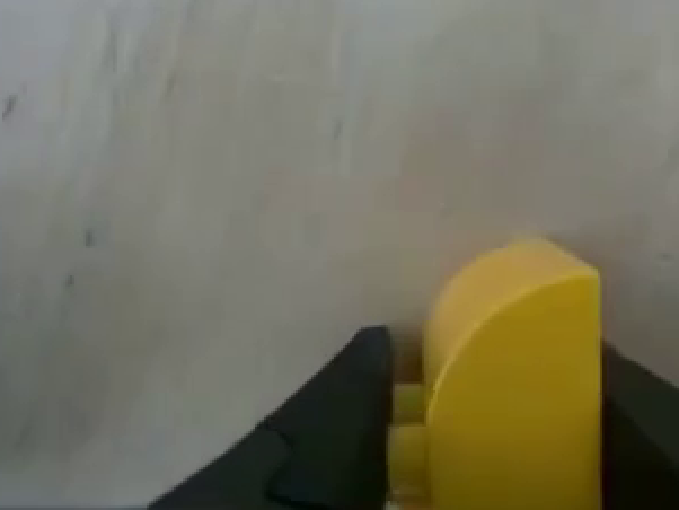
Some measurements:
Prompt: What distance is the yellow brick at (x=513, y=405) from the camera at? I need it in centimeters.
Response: Estimated at 7.6cm.

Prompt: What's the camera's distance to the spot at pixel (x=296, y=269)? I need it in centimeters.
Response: Maybe 10.4cm.

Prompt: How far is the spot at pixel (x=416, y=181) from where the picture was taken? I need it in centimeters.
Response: The camera is 10.1cm from the spot at pixel (x=416, y=181).

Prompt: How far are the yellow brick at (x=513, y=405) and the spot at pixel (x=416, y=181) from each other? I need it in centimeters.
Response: I get 3.7cm.

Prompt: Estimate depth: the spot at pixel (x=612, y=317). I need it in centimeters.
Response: About 10.2cm.

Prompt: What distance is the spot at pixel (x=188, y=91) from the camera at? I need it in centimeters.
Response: The depth is 10.1cm.

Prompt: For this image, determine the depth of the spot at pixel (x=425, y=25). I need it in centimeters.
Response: I'd say 9.7cm.

